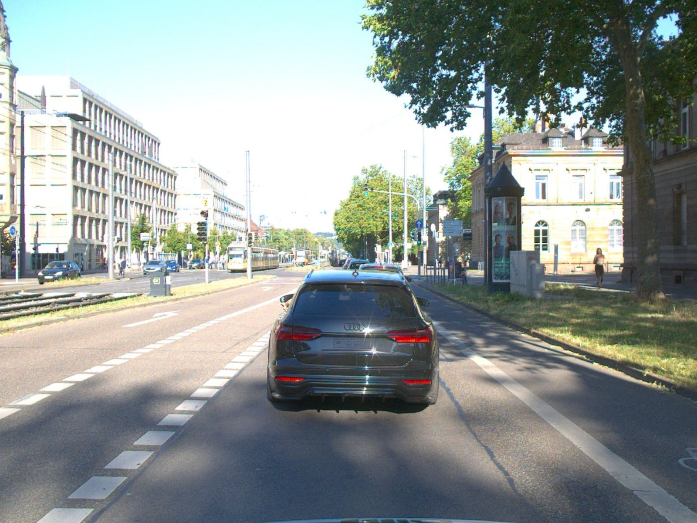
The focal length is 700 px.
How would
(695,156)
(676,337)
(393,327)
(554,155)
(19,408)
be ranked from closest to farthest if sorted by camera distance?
(393,327)
(19,408)
(676,337)
(695,156)
(554,155)

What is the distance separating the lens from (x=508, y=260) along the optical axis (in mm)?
29277

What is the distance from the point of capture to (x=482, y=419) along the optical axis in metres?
7.14

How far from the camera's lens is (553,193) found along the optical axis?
63.0m

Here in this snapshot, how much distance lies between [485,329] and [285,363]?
35.1 ft

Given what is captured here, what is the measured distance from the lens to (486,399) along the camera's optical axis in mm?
8191

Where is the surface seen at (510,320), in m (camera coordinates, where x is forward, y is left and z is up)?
(18.03, -4.17, -1.44)

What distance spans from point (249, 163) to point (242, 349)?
127 feet

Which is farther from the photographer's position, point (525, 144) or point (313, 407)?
point (525, 144)

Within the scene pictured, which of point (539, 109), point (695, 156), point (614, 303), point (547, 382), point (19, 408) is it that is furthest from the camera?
point (695, 156)

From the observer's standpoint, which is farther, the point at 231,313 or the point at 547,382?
the point at 231,313

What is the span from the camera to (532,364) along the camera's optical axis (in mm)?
10864

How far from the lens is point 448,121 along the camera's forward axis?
72.3ft

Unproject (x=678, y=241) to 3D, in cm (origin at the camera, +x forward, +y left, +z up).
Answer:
(3009, -1423, 81)

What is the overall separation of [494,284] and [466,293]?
1.46 m

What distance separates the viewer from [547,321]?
16630mm

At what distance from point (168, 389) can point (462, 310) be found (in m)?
15.2

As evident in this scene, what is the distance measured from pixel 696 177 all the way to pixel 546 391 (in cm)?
2333

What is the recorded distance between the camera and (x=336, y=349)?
6883 mm

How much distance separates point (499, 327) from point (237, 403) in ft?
35.1

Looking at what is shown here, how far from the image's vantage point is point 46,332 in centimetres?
1455

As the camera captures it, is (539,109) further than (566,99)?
Yes

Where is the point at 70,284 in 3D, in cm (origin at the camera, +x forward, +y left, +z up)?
(3939, 1547, -123)
